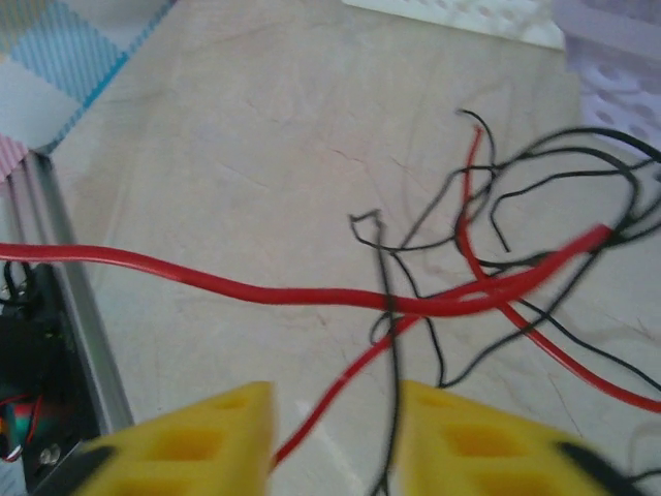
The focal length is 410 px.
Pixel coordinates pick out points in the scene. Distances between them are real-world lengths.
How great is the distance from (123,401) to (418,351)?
219 mm

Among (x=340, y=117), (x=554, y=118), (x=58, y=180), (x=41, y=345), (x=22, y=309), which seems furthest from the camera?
(x=58, y=180)

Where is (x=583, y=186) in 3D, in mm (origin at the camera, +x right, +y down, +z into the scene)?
(122, -30, 190)

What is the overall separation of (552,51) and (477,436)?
0.227 meters

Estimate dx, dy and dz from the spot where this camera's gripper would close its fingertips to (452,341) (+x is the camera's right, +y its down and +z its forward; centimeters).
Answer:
(6.0, 0.9, 10.3)

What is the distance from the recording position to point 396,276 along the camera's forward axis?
22.1 centimetres

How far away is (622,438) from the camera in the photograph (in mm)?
154

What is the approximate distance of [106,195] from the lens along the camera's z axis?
1.294 ft

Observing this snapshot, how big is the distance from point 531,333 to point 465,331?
29 millimetres

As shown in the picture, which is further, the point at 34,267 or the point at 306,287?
the point at 34,267

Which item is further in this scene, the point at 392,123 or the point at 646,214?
the point at 392,123

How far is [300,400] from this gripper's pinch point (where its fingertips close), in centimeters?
14.0

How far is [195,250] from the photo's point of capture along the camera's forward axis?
30.6cm

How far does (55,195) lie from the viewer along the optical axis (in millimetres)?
447

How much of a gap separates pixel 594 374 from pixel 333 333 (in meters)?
0.123

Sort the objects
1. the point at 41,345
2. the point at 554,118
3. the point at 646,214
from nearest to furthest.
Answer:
the point at 646,214 → the point at 554,118 → the point at 41,345

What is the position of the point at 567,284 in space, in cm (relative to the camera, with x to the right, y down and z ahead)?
(10.8, 1.6, 18.0)

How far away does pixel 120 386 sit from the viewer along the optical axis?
0.970 ft

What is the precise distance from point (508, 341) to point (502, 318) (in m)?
0.011

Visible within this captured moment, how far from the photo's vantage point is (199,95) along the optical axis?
0.374 meters

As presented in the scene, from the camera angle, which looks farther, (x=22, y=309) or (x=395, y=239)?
(x=22, y=309)

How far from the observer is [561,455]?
6.1 centimetres

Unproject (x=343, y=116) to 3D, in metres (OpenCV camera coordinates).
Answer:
(0.012, -0.092, 0.279)

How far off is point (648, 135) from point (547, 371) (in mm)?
105

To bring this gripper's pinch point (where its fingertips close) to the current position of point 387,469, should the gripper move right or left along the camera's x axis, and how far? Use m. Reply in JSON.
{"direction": "right", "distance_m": 0.028}

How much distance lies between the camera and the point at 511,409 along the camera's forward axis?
17.4cm

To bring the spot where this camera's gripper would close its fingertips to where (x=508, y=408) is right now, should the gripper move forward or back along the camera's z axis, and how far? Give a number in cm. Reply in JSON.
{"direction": "forward", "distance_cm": 8.2}
